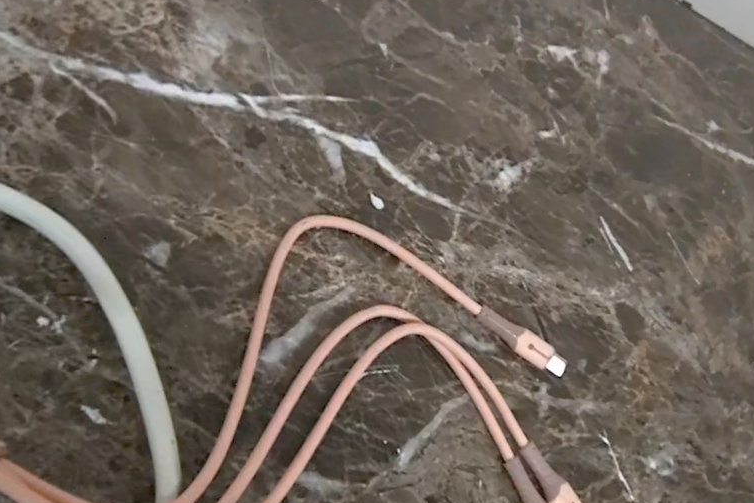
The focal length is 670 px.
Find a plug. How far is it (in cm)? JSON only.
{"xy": [524, 339], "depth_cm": 24.9}
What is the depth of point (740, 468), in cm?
28.0
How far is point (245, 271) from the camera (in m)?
0.218
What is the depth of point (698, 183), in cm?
34.7
